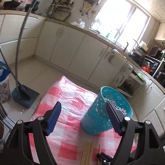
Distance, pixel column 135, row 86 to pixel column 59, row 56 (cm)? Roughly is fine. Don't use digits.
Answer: One hundred thirty-eight centimetres.
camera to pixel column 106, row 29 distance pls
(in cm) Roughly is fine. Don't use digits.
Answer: One hundred thirty-six centimetres.
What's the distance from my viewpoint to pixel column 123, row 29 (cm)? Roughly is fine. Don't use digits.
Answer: One hundred twenty-eight centimetres.
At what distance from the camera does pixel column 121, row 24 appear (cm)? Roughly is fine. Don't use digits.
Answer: One hundred twenty-three centimetres.
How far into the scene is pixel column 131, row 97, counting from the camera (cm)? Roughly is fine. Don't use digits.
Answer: One hundred eight centimetres.
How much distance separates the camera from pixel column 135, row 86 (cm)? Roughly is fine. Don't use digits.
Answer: One hundred ten centimetres.
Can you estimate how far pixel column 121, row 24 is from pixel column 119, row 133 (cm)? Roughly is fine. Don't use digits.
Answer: One hundred ninety-eight centimetres.
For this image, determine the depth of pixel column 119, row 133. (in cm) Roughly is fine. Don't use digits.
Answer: Six centimetres.
